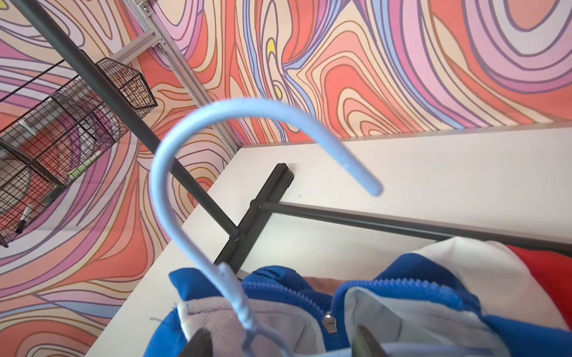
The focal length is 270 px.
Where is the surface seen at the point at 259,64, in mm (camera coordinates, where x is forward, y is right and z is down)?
(677, -66, -260)

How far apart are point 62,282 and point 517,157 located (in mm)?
902

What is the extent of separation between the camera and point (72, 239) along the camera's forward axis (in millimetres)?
609

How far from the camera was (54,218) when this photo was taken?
58.5cm

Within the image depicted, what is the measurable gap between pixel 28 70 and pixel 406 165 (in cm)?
77.2

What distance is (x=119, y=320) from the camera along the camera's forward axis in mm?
595

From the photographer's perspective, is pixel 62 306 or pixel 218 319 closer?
pixel 218 319

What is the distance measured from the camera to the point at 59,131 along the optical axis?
57.0cm

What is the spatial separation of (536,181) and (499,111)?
0.504 feet

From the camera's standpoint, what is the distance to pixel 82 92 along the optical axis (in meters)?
0.593

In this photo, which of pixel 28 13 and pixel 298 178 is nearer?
pixel 28 13

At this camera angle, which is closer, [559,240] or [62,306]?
[559,240]

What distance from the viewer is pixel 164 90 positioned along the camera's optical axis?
768mm

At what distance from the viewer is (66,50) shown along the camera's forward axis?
0.338 m

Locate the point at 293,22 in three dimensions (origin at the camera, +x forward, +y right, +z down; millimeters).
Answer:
(563, 15, -296)

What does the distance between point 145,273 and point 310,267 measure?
0.445 metres

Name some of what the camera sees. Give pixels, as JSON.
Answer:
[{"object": "light blue hanger", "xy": [177, 145]}]

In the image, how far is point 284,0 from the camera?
1.781ft
